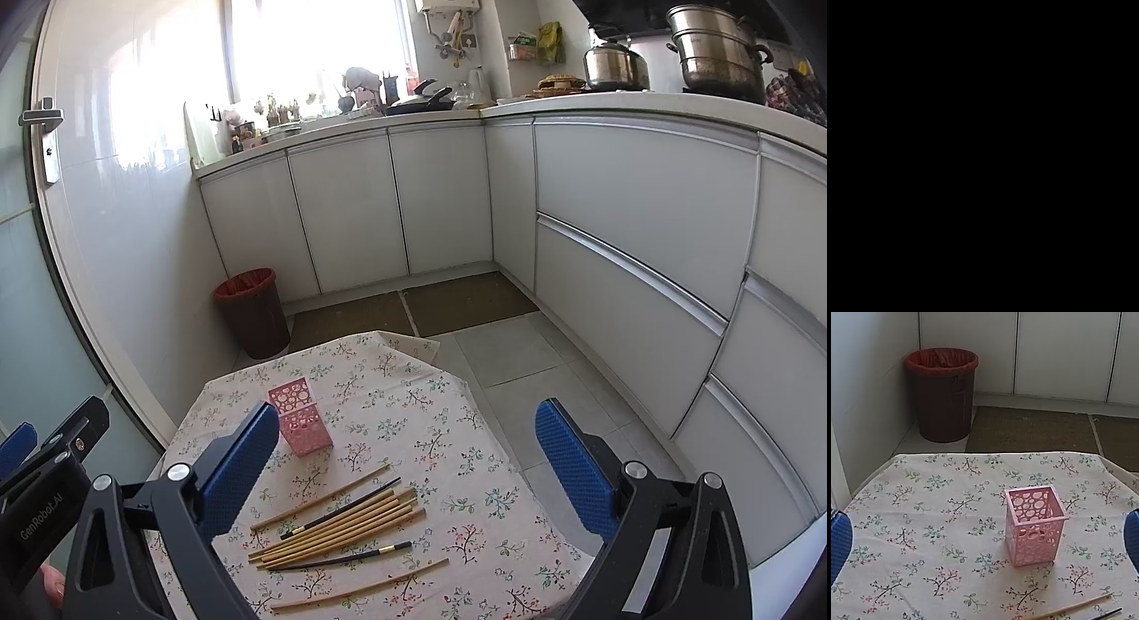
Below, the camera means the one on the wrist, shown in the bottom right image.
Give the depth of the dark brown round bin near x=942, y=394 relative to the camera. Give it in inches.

44.7 inches

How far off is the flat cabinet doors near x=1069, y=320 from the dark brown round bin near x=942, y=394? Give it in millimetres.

560 millimetres

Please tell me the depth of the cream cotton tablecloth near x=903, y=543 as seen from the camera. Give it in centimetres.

51.2 centimetres

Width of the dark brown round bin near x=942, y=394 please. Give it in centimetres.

24.2 centimetres

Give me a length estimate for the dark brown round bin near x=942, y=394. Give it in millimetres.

373 millimetres

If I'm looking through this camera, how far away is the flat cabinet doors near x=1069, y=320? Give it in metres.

1.230 metres

